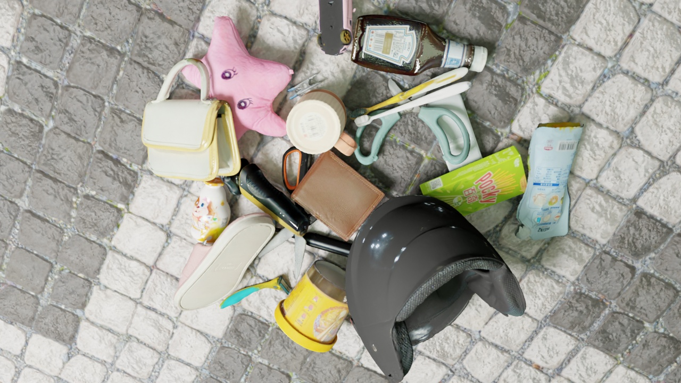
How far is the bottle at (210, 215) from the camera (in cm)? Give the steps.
Edges: (215, 178), (209, 245)
Actual span across the view: about 11.2 cm
Apparent span = sqrt((215 - 209)^2 + (245 - 178)^2) = 67 px
Focal length: about 490 px
Distance = focal length * actual span / apparent span = 490 * 11.2 / 67 = 81.9 cm
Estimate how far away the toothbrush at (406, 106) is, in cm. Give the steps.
Edges: (354, 123), (471, 84)
Actual span across the view: about 18.3 cm
Apparent span = sqrt((471 - 354)^2 + (123 - 84)^2) = 123 px
Distance = focal length * actual span / apparent span = 490 * 18.3 / 123 = 72.9 cm
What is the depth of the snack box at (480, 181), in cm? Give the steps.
Edges: (424, 195), (521, 155)
Actual span across the view: about 16.5 cm
Apparent span = sqrt((521 - 424)^2 + (195 - 155)^2) = 105 px
Distance = focal length * actual span / apparent span = 490 * 16.5 / 105 = 77.0 cm
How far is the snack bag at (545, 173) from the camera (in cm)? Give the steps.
Edges: (556, 122), (540, 239)
Actual span across the view: about 18.5 cm
Apparent span = sqrt((556 - 540)^2 + (239 - 122)^2) = 118 px
Distance = focal length * actual span / apparent span = 490 * 18.5 / 118 = 76.8 cm
